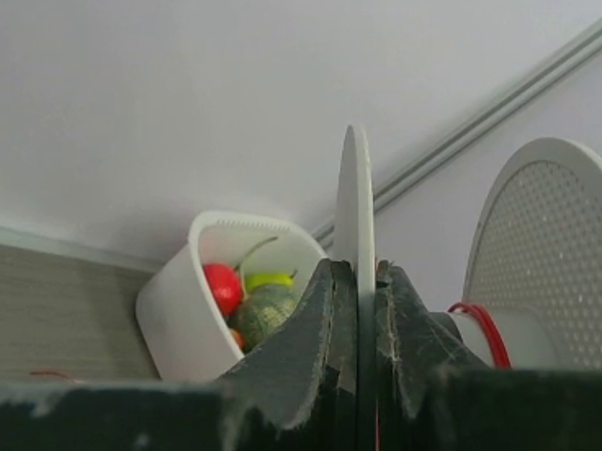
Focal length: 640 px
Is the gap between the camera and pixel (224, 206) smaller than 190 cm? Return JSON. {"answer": true}
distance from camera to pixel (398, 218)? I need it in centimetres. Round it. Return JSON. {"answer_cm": 106}
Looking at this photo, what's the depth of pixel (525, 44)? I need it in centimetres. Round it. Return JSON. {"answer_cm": 89}
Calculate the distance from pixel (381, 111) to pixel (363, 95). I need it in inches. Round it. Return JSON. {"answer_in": 2}
